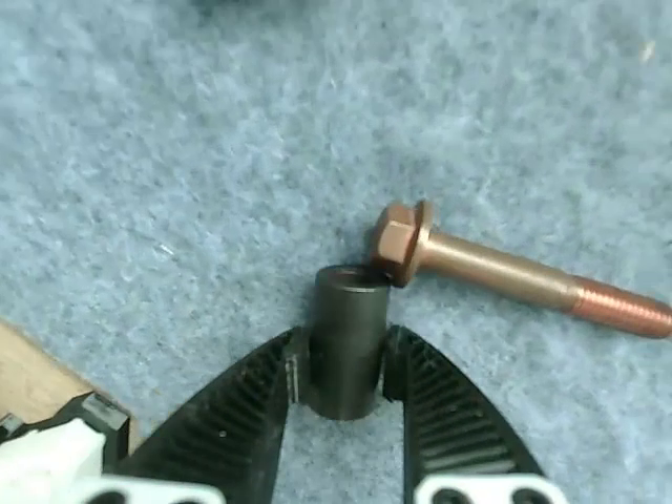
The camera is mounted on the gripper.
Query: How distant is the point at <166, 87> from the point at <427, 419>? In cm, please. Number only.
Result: 9.3
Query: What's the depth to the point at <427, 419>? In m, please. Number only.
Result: 0.090
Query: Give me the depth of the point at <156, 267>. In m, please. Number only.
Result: 0.123
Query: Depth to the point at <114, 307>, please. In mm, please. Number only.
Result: 126
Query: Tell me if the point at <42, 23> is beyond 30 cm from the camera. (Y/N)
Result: N
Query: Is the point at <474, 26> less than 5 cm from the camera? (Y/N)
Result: N
